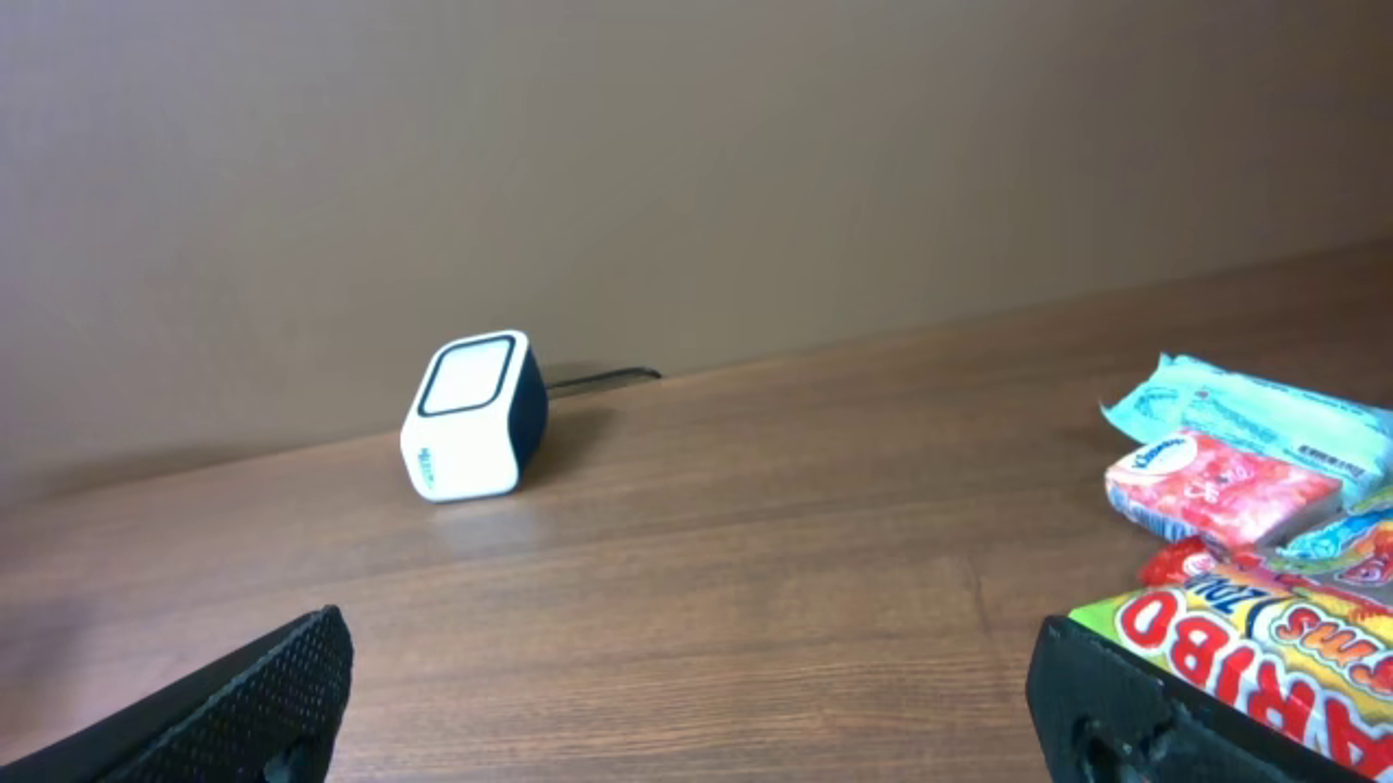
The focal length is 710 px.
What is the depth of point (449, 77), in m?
0.546
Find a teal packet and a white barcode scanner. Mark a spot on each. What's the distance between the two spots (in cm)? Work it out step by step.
Teal packet: pixel (1317, 431), depth ~ 33.5 cm
White barcode scanner: pixel (475, 420), depth ~ 51.3 cm
Gap across the image ~ 45.7 cm
Depth gap = 51.3 - 33.5 = 17.8 cm
Distance = sqrt(gap across the image**2 + depth gap**2) = sqrt(45.7**2 + 17.8**2) = 49.0 cm
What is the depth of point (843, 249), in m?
0.586
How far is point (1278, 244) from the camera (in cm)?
56.2
